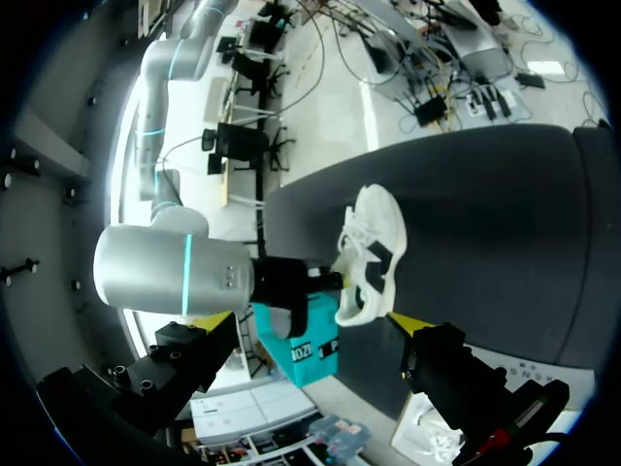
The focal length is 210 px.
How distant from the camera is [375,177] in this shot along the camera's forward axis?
16.87 inches

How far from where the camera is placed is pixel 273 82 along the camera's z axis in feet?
8.641

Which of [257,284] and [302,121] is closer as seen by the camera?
[257,284]

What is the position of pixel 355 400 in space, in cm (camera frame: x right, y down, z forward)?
(46.8, 174.9, 167.7)

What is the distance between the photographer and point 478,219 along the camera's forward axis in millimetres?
244

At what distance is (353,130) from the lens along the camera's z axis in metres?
1.469

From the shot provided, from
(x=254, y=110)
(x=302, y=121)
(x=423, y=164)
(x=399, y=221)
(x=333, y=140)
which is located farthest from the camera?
(x=254, y=110)

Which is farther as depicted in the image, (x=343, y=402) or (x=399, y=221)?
(x=343, y=402)

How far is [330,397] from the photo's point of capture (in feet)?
6.825

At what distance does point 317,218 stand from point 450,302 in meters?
0.450

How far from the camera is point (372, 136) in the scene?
1319 millimetres

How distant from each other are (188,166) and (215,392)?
3629mm

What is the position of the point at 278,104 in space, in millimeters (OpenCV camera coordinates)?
(-518, -2091, 2660)

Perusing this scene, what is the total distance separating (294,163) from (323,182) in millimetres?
1911

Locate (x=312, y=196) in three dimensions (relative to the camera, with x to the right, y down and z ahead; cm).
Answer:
(0.2, -13.7, 65.4)

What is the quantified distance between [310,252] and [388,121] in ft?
3.407

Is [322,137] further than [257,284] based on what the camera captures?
Yes

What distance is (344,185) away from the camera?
0.518 m

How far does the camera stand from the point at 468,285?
0.865 feet

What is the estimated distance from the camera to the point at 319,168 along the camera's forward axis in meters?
1.916

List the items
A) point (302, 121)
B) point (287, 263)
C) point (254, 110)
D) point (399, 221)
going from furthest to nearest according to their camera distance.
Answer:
point (254, 110), point (302, 121), point (399, 221), point (287, 263)

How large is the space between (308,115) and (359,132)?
918mm

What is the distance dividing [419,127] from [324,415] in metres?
3.546
